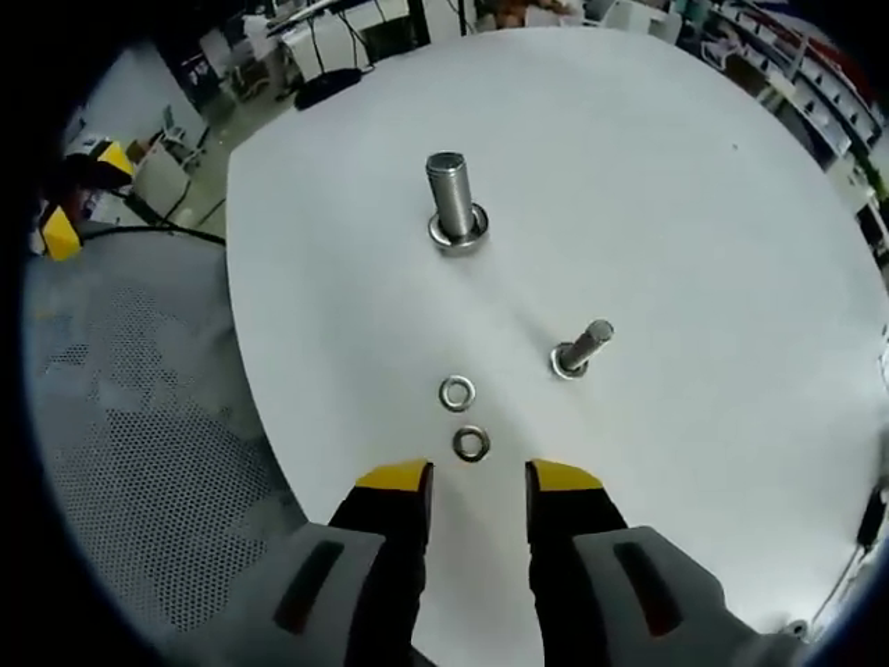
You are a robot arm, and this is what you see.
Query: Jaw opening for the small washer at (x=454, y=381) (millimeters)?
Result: About 20 mm
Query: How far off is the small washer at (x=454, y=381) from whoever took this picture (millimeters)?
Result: About 158 mm
